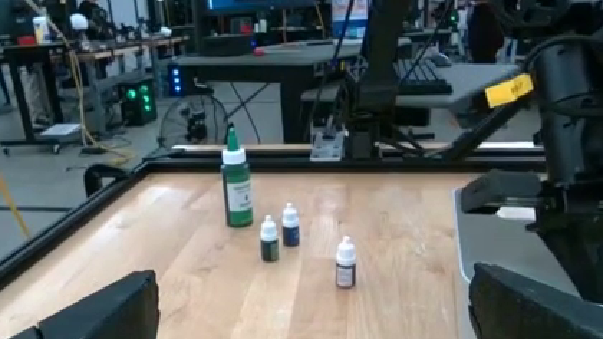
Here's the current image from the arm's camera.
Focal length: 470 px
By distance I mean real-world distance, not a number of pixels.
how far is it the spot at pixel <345, 186> to the spot at pixel <62, 79> Answer: 4450 millimeters
dist the spot at pixel <441, 236> to the spot at pixel <106, 101>? Answer: 4441 millimeters
Along the viewing direction, how far away is the spot at pixel <62, 79>? Answer: 4361 millimeters
Please report the distance between the lens and the spot at pixel <441, 236>. Answer: 535 millimeters
